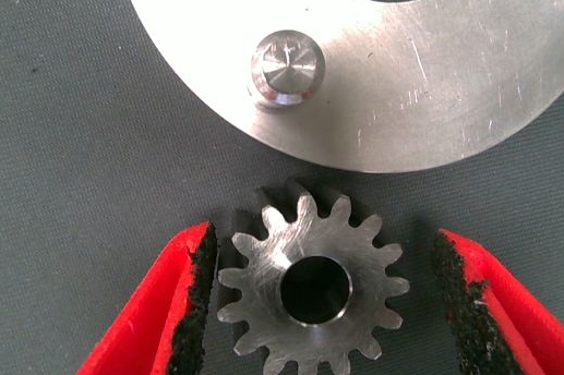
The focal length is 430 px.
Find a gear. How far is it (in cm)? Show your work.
Location: (318, 262)
Edge pixels: (228, 287), (404, 292)
Span in the image = sqrt((404 - 228)^2 + (292 - 287)^2) = 176 px
Real span: about 3.7 cm
Distance from the camera = focal length * real span / span in the image = 430 * 3.7 / 176 = 9.0 cm
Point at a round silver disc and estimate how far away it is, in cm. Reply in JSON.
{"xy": [434, 76], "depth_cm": 10.5}
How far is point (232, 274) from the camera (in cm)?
8.6
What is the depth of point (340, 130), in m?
0.103
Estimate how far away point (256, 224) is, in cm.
9.1
